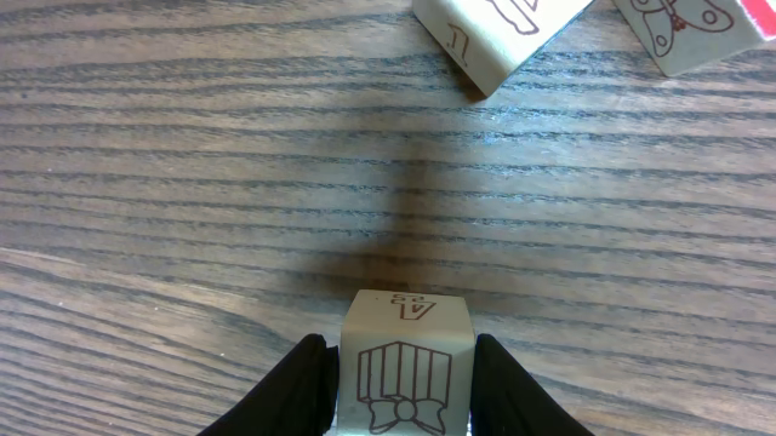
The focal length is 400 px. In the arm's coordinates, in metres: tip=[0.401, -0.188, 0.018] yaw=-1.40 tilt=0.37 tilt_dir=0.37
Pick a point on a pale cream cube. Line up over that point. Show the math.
Pale cream cube: pixel (404, 356)
Where the gripper would land: (385, 358)
Error right in the picture ~ 0.005 m
Error up in the picture ~ 0.004 m
Picture right, in the arm's axes = (cos(yaw), sin(yaw)) = (cos(-1.40), sin(-1.40)) = (0.170, -0.985)
Picture up, in the arm's axes = (-sin(yaw), cos(yaw)) = (0.985, 0.170)
Move = error right * picture right + error up * picture up = 0.005 * (0.170, -0.985) + 0.004 * (0.985, 0.170) = (0.005, -0.004) m
New position = tip + move = (0.401, -0.188) + (0.005, -0.004) = (0.406, -0.192) m
Distance to move = sqrt(0.005**2 + (-0.004)**2) = 0.006 m
Lined up before moving (within 0.02 m)? 0.006 < 0.02, so yes
